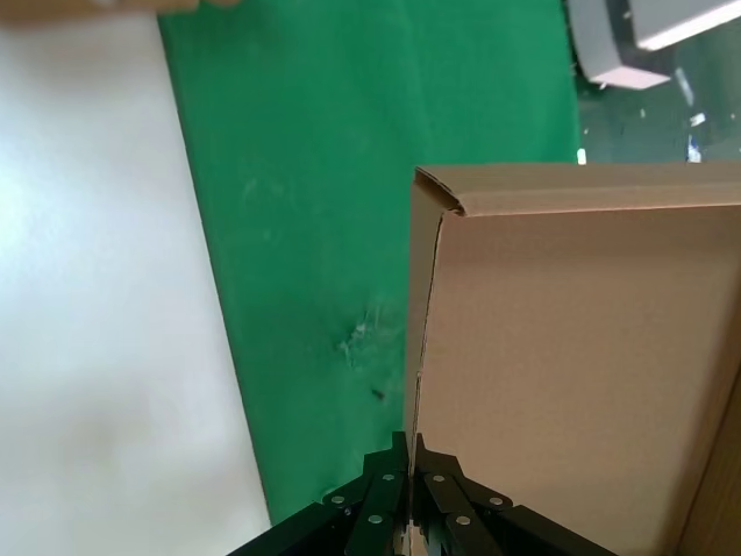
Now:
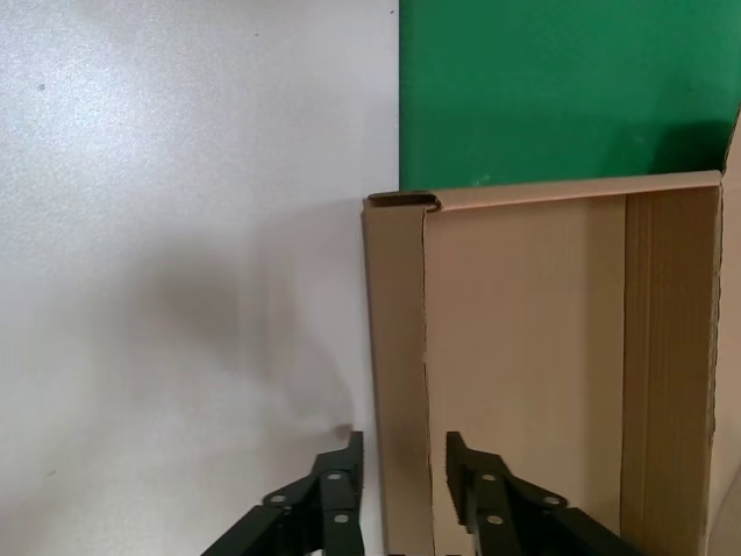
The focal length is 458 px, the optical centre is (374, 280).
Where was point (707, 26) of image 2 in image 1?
[392, 76]
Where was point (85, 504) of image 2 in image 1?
[19, 402]
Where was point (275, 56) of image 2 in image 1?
[99, 131]
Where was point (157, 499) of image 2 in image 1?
[67, 397]
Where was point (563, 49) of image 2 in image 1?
[291, 102]
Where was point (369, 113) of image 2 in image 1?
[166, 155]
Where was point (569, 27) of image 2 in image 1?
[292, 89]
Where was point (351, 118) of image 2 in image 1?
[155, 159]
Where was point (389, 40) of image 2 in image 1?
[171, 112]
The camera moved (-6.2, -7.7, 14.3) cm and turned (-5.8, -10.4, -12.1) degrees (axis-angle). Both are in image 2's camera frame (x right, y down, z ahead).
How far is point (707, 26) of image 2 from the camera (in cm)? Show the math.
Match in image 1: (392, 76)
Lens distortion: small
Without the rotation = (392, 76) rotated by (5.8, 10.4, 12.1) degrees = (531, 28)
Disparity in x = 531 - 707 = -176 px
Pixels from centre = 531 - 374 = 157 px
Depth = (focal length * move right - pixels from centre * move ahead) / disparity = (458 * (-6.2) - 157 * 14.3) / (-176) = (-2839.6 - 2245.1) / (-176) = -5084.7 / (-176) = 28.9 cm
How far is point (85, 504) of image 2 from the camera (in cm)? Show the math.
Match in image 1: (19, 402)
Lens distortion: small
Without the rotation = (19, 402) rotated by (5.8, 10.4, 12.1) degrees = (130, 284)
Disparity in y = 284 - 504 = -220 px
Pixels from centre = 284 - 280 = 4 px
Depth = (focal length * move down - pixels from centre * move ahead) / disparity = (458 * (-7.7) - 4 * 14.3) / (-220) = (-3526.6 - 57.2) / (-220) = -3583.8 / (-220) = 16.3 cm
